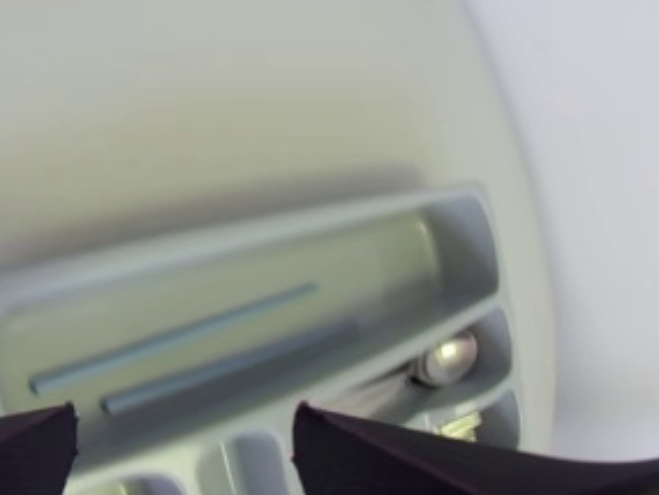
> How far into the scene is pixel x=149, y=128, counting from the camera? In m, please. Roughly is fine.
0.26 m
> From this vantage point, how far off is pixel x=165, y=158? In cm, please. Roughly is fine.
26 cm
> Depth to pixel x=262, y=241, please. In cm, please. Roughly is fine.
24 cm
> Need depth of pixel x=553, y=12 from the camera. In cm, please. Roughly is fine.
57 cm
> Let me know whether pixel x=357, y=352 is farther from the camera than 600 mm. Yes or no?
no
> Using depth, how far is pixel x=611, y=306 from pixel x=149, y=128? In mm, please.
602 mm
